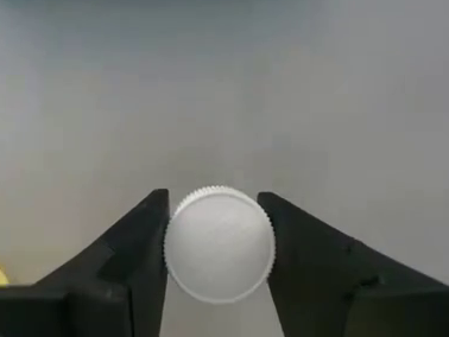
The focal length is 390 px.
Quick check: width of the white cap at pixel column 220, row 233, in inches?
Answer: 1.0 inches
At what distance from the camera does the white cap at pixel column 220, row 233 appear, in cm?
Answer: 8.9 centimeters
